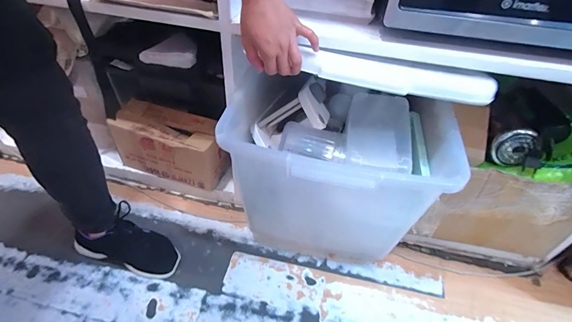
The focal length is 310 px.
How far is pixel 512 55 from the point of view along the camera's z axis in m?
0.439

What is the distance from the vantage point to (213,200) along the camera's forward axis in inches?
32.08

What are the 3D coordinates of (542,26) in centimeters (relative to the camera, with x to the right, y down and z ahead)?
(33.4, -17.5, 40.4)

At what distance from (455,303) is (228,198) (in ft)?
1.864

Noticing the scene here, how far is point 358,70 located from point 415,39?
0.094 meters

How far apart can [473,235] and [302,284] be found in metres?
0.376

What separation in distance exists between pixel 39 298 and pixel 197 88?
537mm

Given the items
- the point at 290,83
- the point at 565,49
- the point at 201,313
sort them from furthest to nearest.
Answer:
1. the point at 290,83
2. the point at 201,313
3. the point at 565,49

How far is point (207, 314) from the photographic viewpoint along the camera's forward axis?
61.9 cm

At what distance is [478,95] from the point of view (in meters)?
0.452

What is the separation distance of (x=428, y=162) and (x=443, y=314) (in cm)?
33.1

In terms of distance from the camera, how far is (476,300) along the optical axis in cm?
67.3

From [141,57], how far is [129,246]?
402 millimetres

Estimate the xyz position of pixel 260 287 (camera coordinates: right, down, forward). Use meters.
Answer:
(-0.054, 0.271, 0.664)

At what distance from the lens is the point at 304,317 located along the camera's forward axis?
2.054 feet

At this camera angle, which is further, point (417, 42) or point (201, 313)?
point (201, 313)

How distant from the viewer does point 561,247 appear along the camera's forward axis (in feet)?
2.201

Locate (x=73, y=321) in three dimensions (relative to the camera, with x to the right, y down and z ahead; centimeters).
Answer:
(-40.8, 30.7, 59.5)

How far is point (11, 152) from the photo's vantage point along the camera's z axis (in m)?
0.873

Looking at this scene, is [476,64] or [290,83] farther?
[290,83]

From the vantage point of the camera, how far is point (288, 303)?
0.645 meters

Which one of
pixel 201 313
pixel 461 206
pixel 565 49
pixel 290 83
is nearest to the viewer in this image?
pixel 565 49

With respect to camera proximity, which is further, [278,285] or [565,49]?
[278,285]
